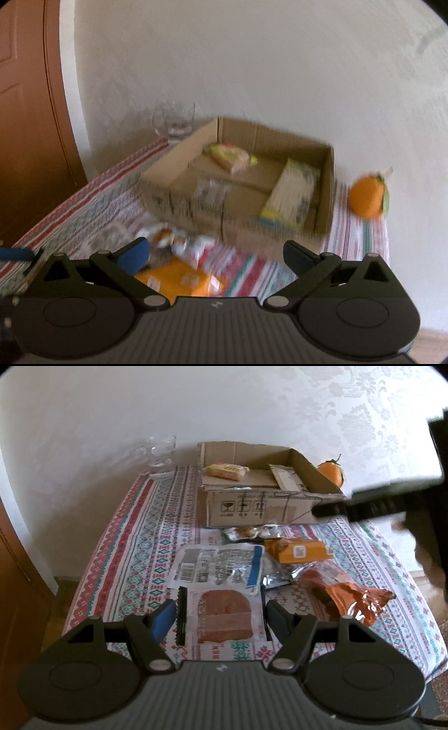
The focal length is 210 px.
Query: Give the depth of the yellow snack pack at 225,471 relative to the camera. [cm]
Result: 42.2 cm
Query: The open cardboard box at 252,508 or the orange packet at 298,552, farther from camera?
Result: the open cardboard box
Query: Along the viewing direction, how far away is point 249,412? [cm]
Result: 42.1 cm
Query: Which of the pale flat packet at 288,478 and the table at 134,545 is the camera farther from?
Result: the pale flat packet
